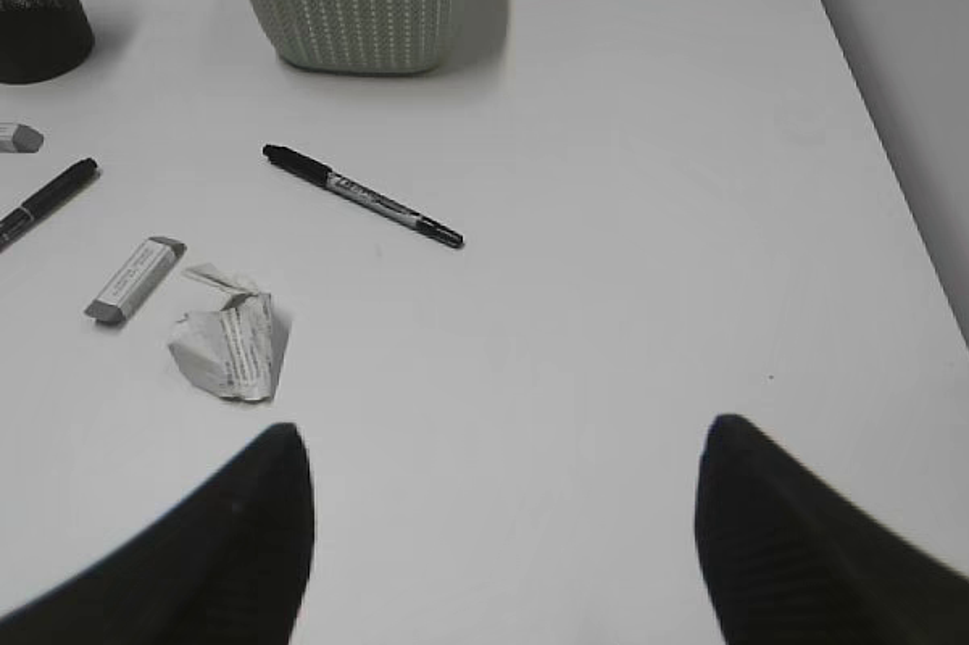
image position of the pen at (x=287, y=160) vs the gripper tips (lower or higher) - Higher.
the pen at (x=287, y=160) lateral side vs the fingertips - Left.
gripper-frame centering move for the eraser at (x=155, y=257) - Left by 18 centimetres and down by 7 centimetres.
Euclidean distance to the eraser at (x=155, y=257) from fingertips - 36 centimetres.
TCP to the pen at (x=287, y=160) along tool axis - 38 centimetres.
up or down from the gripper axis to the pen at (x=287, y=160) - Down.
